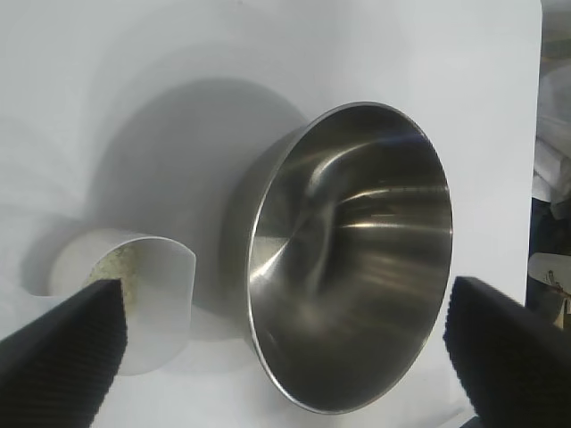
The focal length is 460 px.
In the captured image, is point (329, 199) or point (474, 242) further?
point (474, 242)

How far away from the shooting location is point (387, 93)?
0.44 m

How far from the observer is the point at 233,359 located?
14.46 inches

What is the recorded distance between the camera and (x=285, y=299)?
36.1cm

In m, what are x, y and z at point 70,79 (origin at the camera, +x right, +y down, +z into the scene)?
(-0.131, -0.073, 0.276)

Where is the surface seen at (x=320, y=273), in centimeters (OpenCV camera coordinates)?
(2.4, 5.9, 38.0)

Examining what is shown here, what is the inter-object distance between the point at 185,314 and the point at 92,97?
0.14 metres

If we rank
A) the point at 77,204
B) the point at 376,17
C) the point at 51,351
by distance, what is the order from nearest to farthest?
the point at 51,351, the point at 77,204, the point at 376,17

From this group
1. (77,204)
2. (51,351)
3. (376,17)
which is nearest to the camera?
(51,351)

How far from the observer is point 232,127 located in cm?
34.9

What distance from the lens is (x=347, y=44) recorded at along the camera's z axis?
0.41 meters

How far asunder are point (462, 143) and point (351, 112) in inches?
10.88

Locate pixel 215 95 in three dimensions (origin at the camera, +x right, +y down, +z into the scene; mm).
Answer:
(-55, -78, 338)

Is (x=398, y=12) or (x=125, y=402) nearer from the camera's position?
(x=125, y=402)

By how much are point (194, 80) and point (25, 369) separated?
0.27 meters

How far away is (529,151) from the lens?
0.63 metres

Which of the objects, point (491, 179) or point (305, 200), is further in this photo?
point (491, 179)

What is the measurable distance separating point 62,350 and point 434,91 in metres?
0.46

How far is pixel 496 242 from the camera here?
1.910 feet

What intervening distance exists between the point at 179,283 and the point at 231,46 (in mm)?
181

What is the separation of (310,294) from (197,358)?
0.326ft

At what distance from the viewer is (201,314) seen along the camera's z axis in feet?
1.11

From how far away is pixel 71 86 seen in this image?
277mm
